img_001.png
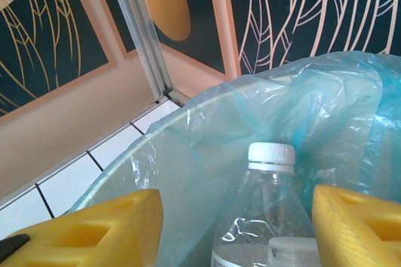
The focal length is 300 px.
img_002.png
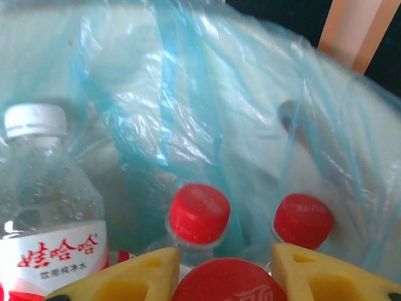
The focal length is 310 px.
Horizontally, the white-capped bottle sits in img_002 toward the left.
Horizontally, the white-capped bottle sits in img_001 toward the right.
